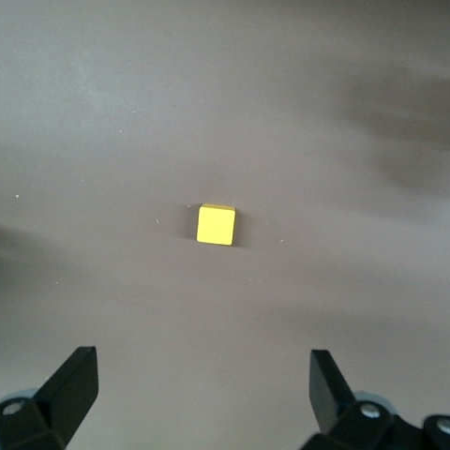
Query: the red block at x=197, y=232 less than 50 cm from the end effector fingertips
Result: This image doesn't seem to have a red block in it.
